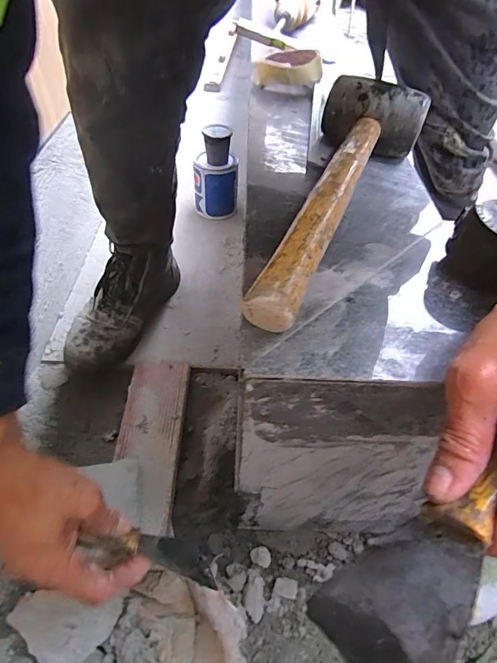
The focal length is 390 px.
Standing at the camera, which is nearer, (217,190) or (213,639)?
(213,639)

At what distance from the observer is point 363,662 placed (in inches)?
6.41

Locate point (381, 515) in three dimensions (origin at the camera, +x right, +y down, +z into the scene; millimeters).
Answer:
(151, 210, 447)

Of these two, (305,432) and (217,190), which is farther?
(217,190)

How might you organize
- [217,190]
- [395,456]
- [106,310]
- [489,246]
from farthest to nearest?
[217,190] > [106,310] > [395,456] > [489,246]

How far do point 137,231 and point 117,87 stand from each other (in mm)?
215

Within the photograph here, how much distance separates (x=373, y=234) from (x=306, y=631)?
436 millimetres

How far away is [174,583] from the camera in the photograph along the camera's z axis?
1.458 feet

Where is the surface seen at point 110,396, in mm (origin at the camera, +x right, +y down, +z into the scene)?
(-231, 109, 649)

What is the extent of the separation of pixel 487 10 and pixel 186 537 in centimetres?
73.3

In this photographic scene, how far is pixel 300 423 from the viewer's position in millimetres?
279

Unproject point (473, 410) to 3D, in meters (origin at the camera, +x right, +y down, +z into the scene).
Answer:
(0.114, 0.040, 0.201)

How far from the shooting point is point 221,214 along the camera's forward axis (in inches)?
37.52

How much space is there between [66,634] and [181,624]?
11.7 centimetres

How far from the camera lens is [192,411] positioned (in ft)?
2.018

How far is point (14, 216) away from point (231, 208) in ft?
2.420

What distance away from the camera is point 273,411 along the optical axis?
0.870 ft

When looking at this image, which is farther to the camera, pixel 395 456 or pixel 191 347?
pixel 191 347

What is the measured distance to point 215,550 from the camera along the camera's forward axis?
0.510 meters

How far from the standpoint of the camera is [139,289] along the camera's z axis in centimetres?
64.1

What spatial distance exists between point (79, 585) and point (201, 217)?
794 mm

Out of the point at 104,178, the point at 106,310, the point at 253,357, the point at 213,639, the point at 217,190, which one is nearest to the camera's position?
the point at 253,357

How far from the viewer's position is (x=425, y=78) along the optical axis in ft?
1.802
